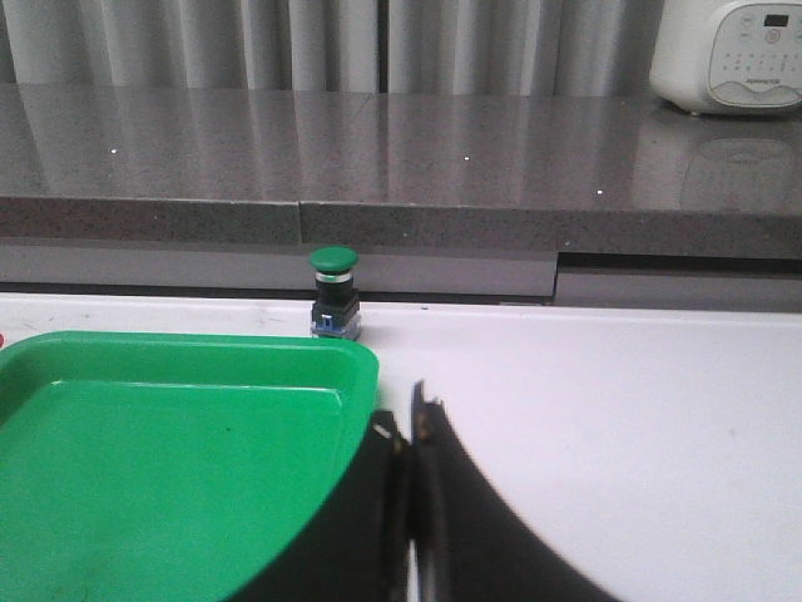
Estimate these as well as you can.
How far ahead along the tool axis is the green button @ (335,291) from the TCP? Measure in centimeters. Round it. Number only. 34
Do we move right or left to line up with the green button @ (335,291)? left
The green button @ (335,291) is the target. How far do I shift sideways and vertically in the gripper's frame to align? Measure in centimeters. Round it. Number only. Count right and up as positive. -5, -10
